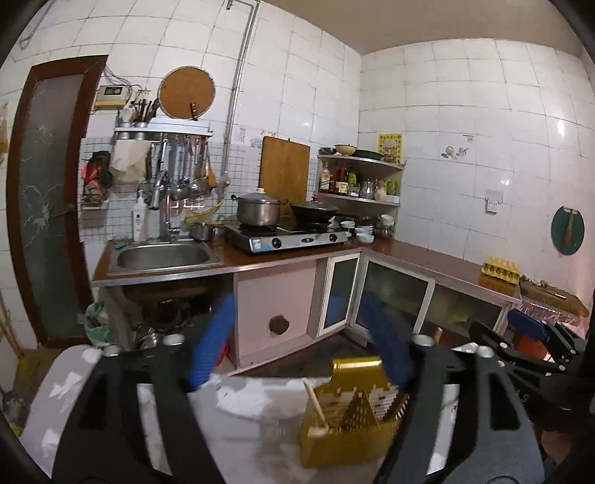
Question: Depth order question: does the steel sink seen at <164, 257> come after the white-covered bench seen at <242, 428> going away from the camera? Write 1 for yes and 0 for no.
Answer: 1

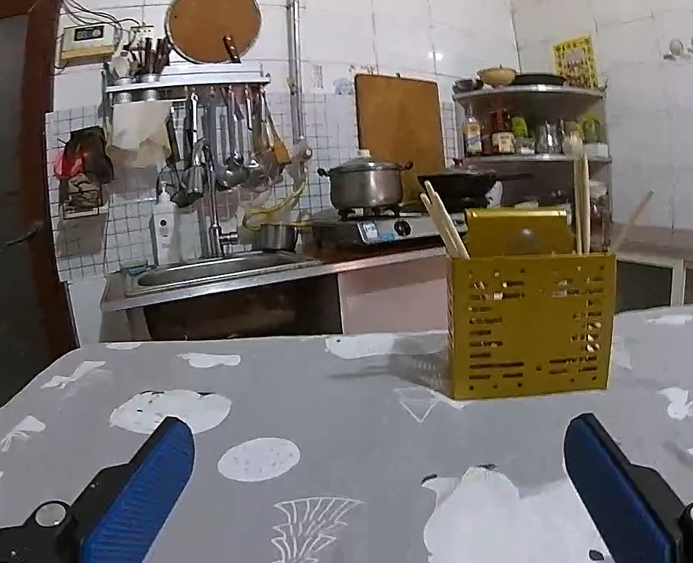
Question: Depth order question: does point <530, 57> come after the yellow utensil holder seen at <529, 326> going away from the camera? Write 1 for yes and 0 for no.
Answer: 1

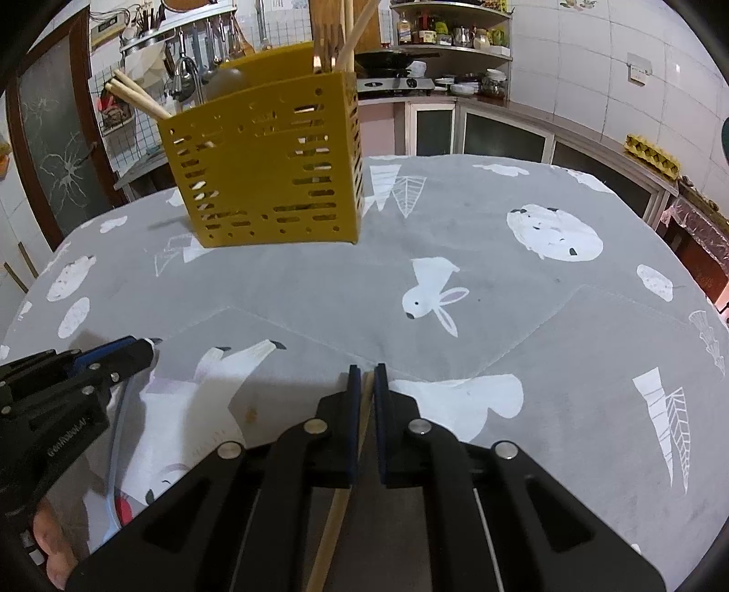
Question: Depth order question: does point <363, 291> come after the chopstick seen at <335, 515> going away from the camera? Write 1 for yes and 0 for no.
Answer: 1

